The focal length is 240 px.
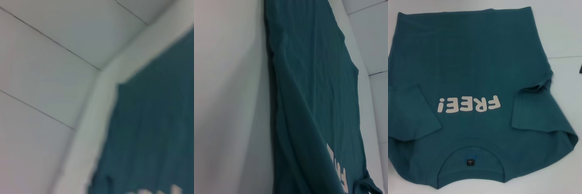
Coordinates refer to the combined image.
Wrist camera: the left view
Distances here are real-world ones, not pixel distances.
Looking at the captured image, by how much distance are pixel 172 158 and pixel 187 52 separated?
29.9 centimetres

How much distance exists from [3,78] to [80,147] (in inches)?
16.89

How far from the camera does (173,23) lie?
0.821 m

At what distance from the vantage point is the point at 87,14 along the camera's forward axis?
1.035 m

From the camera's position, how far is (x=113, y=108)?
0.859 m

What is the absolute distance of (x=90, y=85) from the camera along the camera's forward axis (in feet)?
4.056

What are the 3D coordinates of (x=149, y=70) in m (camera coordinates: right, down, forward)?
(0.166, -0.083, 0.773)

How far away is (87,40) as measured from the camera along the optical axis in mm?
1142

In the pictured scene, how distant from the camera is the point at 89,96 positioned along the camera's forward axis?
121.7 cm

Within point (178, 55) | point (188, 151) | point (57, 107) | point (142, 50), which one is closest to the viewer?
point (188, 151)

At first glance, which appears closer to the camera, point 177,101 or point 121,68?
point 177,101

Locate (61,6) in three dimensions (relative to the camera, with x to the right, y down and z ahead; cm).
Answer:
(-14.8, -37.9, 102.8)

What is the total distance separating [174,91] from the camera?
1.922 ft

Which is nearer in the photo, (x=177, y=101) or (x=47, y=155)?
(x=177, y=101)

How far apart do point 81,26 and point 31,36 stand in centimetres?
24.0

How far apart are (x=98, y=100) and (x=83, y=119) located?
0.118 meters

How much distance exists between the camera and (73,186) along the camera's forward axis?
803 mm
